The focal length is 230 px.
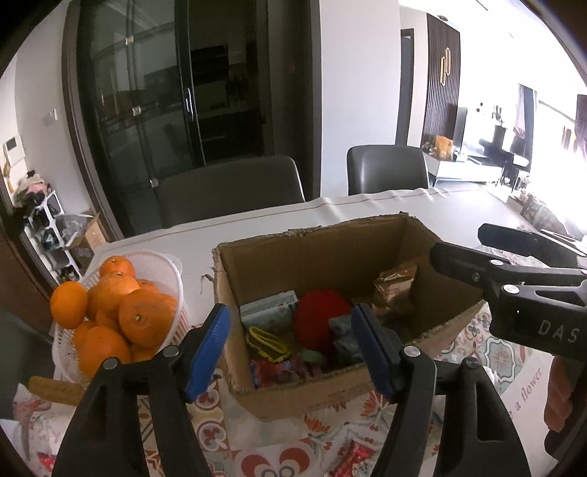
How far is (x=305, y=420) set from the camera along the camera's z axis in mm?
207

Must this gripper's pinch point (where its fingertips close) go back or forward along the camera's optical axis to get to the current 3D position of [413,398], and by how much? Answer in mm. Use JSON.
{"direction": "back", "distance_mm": 80}

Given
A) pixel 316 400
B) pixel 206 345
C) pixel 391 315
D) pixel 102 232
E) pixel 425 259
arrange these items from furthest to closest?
pixel 102 232
pixel 391 315
pixel 425 259
pixel 316 400
pixel 206 345

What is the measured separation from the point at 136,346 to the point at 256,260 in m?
0.178

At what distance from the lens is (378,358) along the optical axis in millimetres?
77

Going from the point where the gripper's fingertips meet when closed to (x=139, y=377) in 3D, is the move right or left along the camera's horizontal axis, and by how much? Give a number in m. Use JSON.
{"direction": "left", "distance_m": 0.057}

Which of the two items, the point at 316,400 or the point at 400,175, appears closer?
the point at 316,400

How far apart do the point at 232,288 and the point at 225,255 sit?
5.1 cm

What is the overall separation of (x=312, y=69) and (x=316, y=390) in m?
1.400

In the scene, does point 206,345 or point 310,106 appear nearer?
point 206,345

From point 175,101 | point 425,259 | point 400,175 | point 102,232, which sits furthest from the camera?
point 102,232

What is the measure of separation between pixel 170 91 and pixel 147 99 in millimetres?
152

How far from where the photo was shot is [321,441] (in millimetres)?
184

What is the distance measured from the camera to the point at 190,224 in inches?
20.33

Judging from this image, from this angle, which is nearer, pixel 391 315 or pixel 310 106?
pixel 391 315

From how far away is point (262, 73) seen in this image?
1.113m

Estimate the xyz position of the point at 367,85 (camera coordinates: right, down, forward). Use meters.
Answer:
(0.482, -1.028, 1.080)

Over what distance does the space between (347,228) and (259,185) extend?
1.178 feet

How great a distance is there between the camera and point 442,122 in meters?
2.092

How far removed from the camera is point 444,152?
6.669 feet

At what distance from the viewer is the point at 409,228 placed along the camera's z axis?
253 mm

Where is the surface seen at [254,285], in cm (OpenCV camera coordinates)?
(-4.2, 4.1, 25.4)

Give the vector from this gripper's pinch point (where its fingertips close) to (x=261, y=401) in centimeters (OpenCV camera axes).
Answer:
(-1.9, 6.3, -0.9)

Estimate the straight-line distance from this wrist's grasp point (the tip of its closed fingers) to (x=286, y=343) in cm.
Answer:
16.2

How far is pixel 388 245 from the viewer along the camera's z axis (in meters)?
0.270

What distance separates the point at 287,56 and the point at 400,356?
160.4 centimetres

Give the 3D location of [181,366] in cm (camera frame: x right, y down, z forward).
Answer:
(-4.1, 4.4, 7.0)
